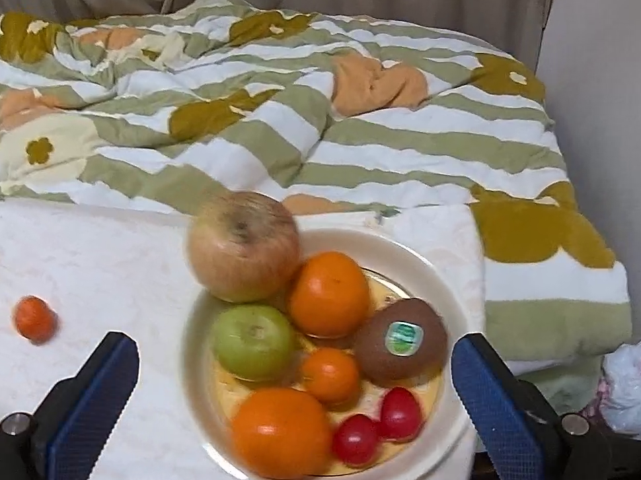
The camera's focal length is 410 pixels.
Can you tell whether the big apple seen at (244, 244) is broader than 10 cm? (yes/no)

no

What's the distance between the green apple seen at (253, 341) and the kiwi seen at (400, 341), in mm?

88 mm

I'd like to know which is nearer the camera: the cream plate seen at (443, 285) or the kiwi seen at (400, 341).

The kiwi.

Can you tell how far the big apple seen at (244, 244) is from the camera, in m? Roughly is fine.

Somewhere near 0.23 m.

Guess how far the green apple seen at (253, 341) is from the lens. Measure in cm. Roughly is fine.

Estimated at 23 cm.

